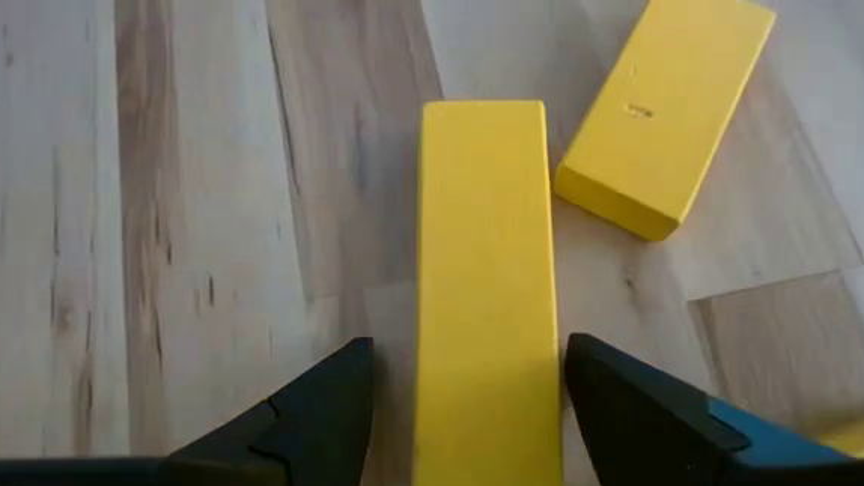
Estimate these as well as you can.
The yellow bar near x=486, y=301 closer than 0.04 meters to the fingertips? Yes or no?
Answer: Yes.
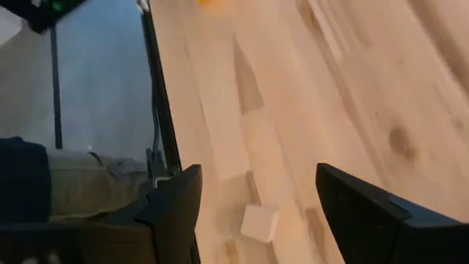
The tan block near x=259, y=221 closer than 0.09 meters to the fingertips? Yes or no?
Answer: No.
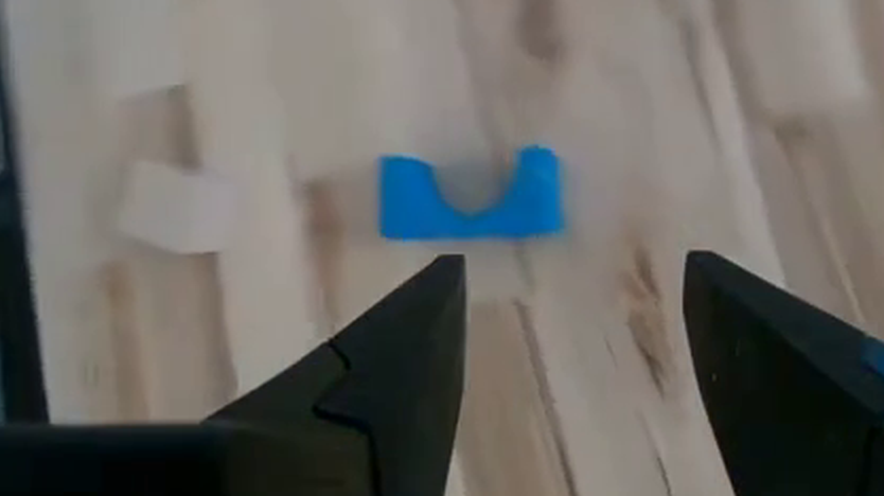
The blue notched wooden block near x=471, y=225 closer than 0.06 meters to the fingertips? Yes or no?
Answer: No.
